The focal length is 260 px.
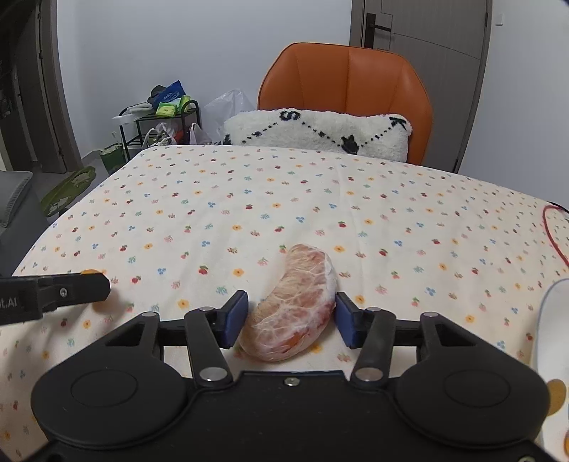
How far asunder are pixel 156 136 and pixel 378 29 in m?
1.562

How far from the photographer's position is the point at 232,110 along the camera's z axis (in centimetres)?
140.8

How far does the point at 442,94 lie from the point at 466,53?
355 mm

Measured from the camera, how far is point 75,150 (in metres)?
1.830

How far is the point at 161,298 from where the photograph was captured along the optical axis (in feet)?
0.540

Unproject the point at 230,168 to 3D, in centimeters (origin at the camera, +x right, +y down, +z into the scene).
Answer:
(-7.5, -7.9, 30.9)

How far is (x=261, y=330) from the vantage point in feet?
0.393

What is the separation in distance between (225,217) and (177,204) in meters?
0.060

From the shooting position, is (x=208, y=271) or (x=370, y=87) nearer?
(x=208, y=271)

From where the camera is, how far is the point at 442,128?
1449mm

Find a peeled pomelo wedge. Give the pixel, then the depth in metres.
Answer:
(293, 302), 0.129 metres

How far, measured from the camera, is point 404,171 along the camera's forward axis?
1.051 feet

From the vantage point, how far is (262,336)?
4.64 inches

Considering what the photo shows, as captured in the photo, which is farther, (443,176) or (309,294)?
(443,176)

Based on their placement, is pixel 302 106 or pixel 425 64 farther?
pixel 425 64

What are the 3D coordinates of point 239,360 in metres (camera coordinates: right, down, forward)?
(-0.028, 0.066, 0.126)

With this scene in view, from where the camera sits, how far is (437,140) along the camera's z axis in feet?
4.970

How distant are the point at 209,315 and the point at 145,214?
18.6 centimetres
